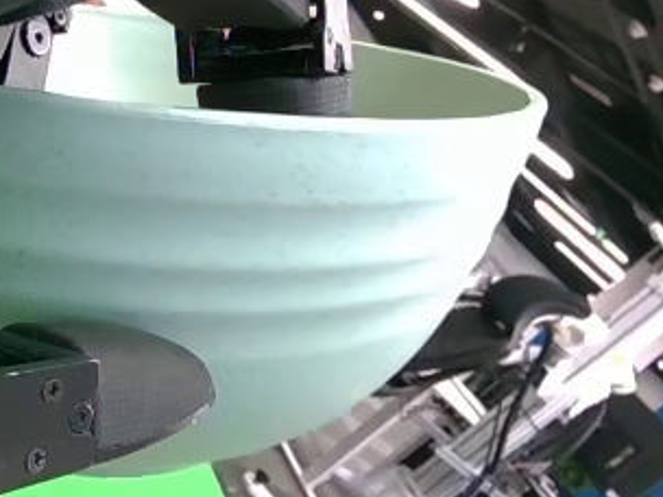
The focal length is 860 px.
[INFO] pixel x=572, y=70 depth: 658 cm.
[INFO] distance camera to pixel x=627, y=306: 263 cm.
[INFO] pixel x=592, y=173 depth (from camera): 671 cm.
